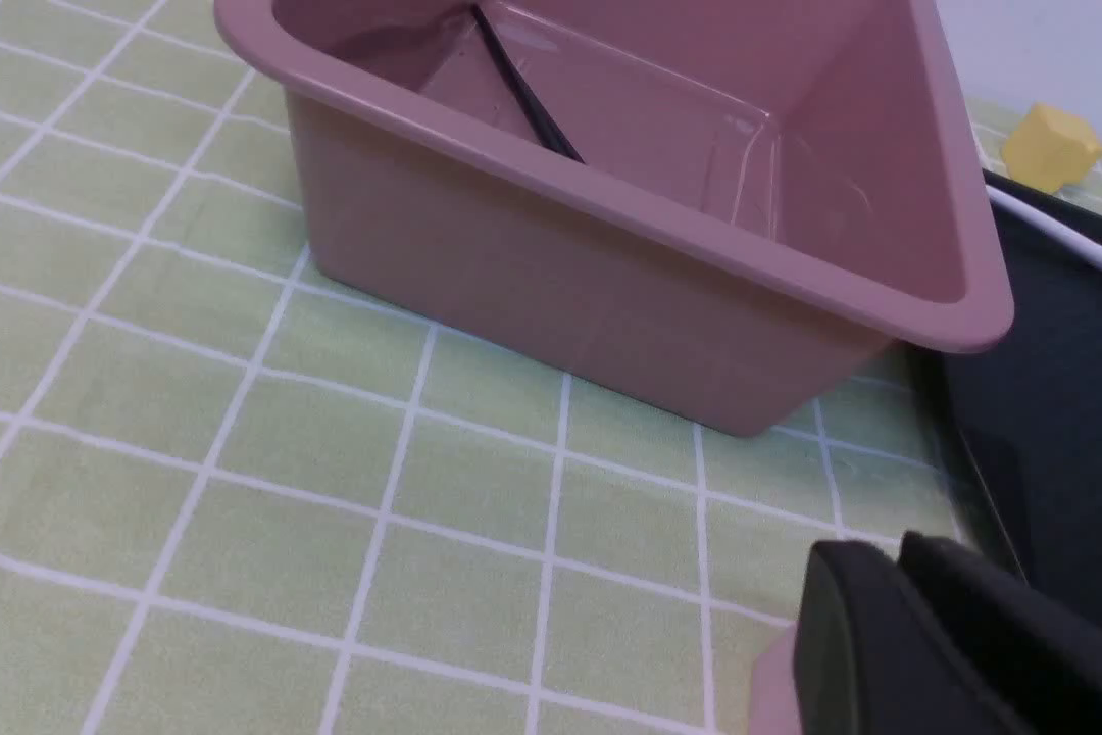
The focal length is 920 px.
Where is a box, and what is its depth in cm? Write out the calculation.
Pixel: (586, 276)
Opposite edges: (306, 217), (993, 217)
Apparent size = 993 − 306 = 687 px
True size ≈ 21.0 cm
Distance = focal length × true size ÷ apparent size = 920 × 21.0 ÷ 687 = 28.1 cm
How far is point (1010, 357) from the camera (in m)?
0.399
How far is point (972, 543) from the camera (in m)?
0.316
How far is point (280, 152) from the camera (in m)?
0.339
